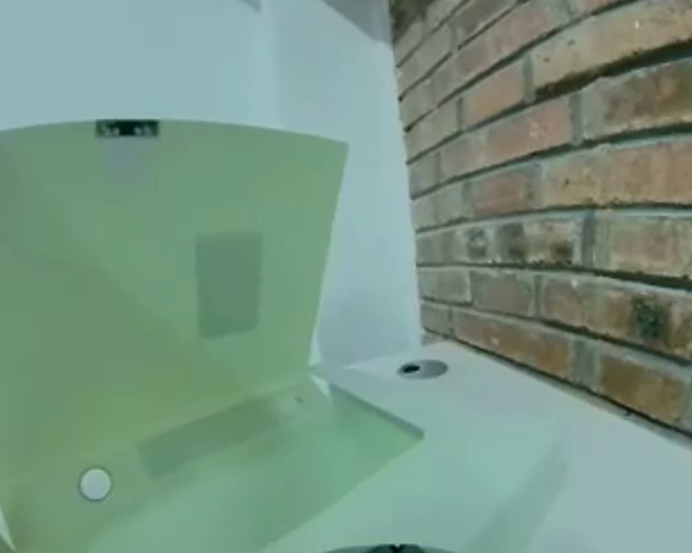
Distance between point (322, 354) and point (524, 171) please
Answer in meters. 0.430 meters
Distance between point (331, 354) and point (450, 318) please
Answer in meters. 0.224 meters
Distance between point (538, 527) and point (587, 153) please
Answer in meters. 0.303 meters
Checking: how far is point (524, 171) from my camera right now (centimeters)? 33.9 centimeters
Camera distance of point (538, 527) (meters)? 0.132 meters
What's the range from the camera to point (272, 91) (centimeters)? 60.2 centimeters
